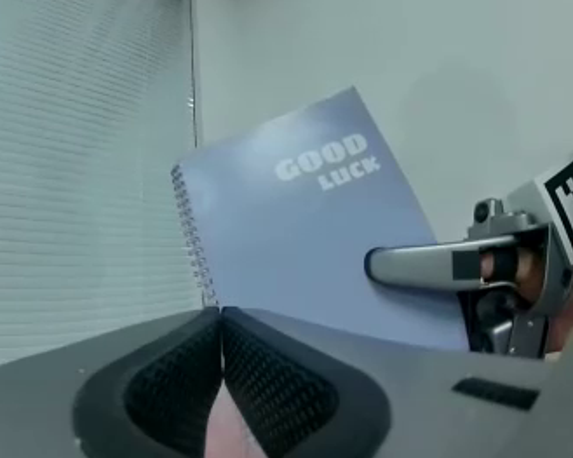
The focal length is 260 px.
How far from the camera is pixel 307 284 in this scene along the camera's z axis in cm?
16.5

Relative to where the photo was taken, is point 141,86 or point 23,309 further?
point 141,86

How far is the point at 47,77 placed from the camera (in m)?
0.368

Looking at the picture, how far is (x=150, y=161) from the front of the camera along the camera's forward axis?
588 mm

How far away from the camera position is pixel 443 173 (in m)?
0.641

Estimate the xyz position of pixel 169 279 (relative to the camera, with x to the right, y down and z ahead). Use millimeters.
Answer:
(-278, 132, 603)

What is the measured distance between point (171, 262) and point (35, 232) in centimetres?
32.1

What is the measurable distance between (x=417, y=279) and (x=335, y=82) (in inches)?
30.55

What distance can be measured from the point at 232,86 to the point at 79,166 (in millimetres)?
641

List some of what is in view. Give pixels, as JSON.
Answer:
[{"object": "notebook", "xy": [296, 230]}]

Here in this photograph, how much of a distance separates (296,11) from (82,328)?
1.224m

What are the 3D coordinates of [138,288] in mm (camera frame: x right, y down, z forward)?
(-325, 146, 535)

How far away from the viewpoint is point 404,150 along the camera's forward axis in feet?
2.256

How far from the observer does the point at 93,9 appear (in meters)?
0.446

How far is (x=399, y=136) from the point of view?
2.269ft

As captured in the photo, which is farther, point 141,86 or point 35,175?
point 141,86

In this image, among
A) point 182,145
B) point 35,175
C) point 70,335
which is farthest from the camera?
point 182,145

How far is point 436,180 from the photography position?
2.136 ft
